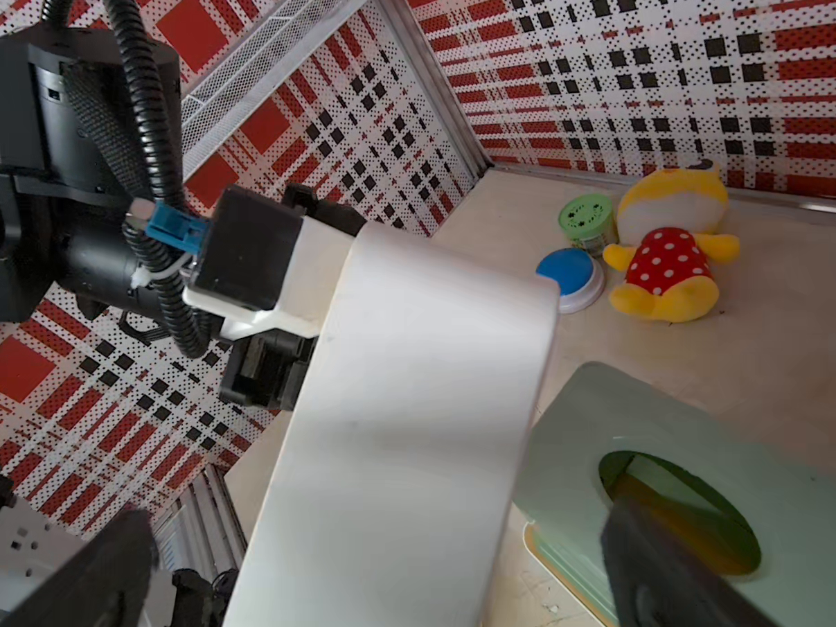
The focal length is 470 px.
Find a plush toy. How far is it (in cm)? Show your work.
Location: (670, 211)
Edge pixels: (671, 169), (671, 321)
Size in pixels = 321 - 169 = 152 px
True size ≈ 16.9 cm
Distance = focal length * true size / size in pixels = 470 * 16.9 / 152 = 52.3 cm
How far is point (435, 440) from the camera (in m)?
0.13
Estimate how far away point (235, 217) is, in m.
0.13
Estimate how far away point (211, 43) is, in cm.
66.6
